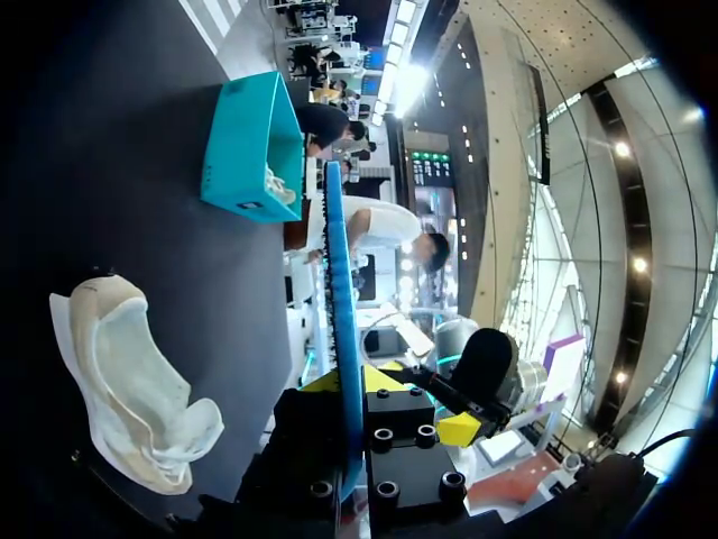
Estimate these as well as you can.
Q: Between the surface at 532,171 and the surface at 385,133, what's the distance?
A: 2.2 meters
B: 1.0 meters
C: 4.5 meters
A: C
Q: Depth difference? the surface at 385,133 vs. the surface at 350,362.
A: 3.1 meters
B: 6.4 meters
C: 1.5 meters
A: B
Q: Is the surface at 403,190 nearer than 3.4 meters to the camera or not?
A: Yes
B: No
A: B
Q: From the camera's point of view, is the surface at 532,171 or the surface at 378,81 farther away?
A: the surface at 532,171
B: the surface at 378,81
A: B
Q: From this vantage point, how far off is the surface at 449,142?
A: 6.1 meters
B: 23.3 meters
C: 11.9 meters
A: A
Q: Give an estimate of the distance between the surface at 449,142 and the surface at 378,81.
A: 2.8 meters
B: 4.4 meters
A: A
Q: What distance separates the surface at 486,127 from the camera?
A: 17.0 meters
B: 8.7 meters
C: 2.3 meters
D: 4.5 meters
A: D
